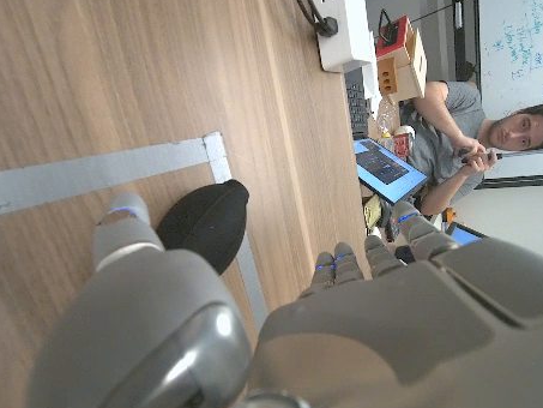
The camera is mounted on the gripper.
Query: How far away does the air blower at (205, 222) sit from the point where this was shot?
Result: About 16.7 centimeters
Query: Is point (428, 203) more than 190 centimeters from where the picture was taken? (yes/no)
Result: No
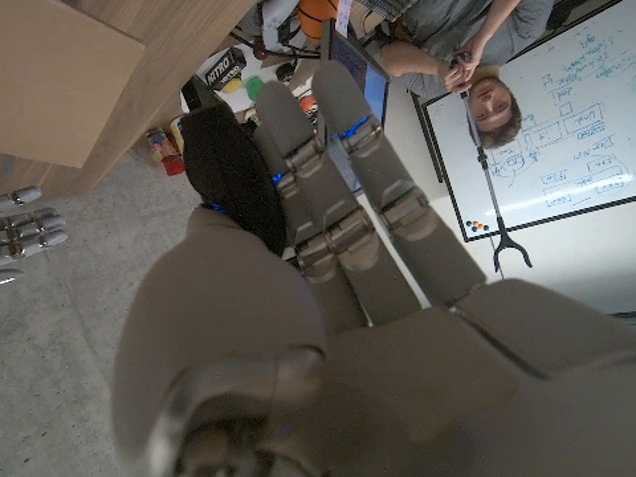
Query: How far away does the black air blower at (232, 164) sit from the point where this was shot?
Result: About 10.0 centimeters
Query: Is point (561, 97) more than 70 centimeters from where the picture was taken? (yes/no)
Result: Yes
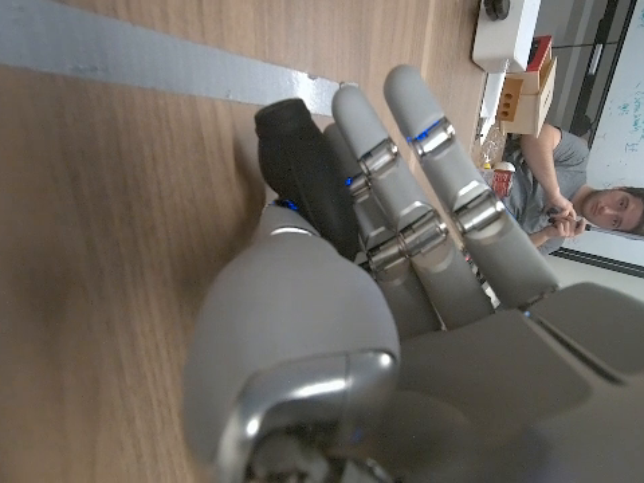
Query: How far away does point (36, 103) sit from the point where this was shot?
Result: About 10.5 centimeters
Query: Is point (137, 361) more than 6.2 centimeters from where the picture was taken? (yes/no)
Result: Yes
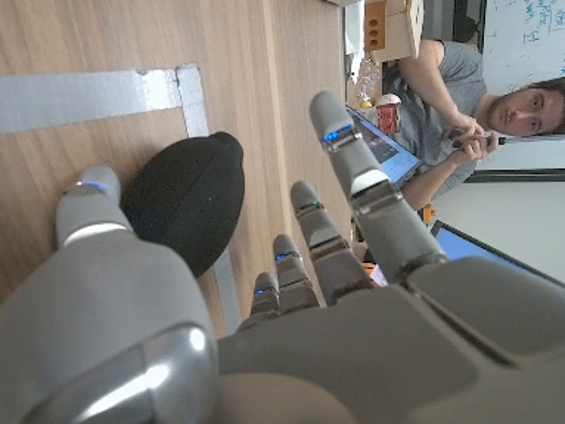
Query: How far away does point (102, 83) sit from the point where this was shot?
Result: About 13.8 centimeters
Query: Is the air blower at (186, 198) more than 30 centimeters from where the picture was taken? (yes/no)
Result: No
